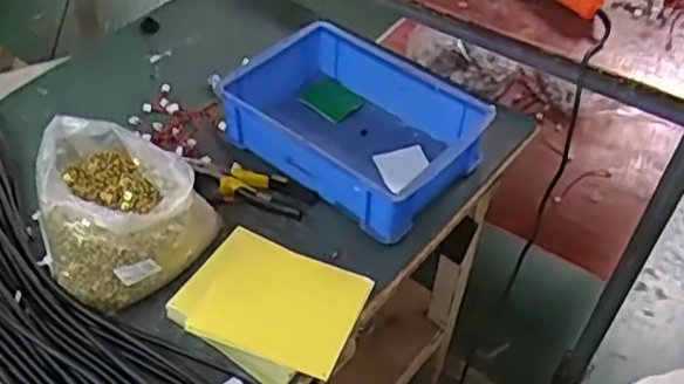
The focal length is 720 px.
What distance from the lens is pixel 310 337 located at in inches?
27.95

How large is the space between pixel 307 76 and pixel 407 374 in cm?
54.4

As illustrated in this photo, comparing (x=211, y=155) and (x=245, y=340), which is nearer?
(x=245, y=340)

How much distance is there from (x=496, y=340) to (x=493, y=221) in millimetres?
360

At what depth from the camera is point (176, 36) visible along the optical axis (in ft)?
3.607

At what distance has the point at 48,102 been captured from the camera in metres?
0.962

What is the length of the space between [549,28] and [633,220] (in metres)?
0.551

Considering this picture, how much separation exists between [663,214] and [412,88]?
50.7cm

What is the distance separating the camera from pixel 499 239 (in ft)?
4.452

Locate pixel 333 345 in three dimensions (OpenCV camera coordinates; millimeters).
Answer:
(-9, 151, 706)

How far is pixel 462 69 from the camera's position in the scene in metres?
1.585

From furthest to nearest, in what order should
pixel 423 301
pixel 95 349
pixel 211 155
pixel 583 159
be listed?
pixel 583 159, pixel 423 301, pixel 211 155, pixel 95 349

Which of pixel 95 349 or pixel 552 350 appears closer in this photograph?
pixel 95 349

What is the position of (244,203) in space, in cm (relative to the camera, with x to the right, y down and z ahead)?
(-11.6, 1.3, 85.3)

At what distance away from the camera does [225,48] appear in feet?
3.662

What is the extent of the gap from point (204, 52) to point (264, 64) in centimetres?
16.0

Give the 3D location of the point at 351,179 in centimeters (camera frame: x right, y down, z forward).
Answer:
(1.1, -1.4, 80.6)

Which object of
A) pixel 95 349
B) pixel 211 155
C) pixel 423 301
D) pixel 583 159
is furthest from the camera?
pixel 583 159

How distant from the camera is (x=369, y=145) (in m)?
0.941

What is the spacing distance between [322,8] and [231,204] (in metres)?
0.517

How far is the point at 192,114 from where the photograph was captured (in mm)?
943

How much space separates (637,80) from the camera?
0.988 m

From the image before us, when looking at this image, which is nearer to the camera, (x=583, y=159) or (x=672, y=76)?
(x=672, y=76)
